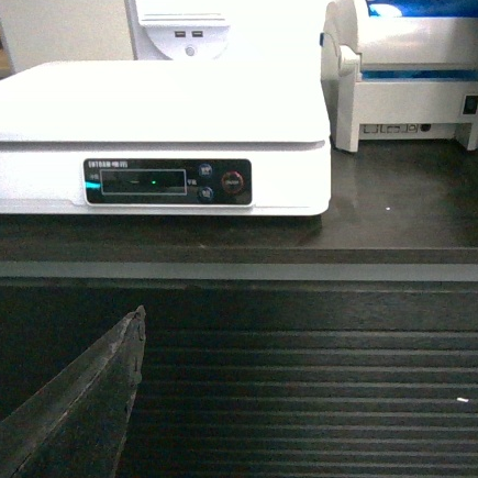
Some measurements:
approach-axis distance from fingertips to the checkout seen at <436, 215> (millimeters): 274
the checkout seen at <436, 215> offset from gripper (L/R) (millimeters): 129 to the right
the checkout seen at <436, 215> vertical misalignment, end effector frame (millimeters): 123 down
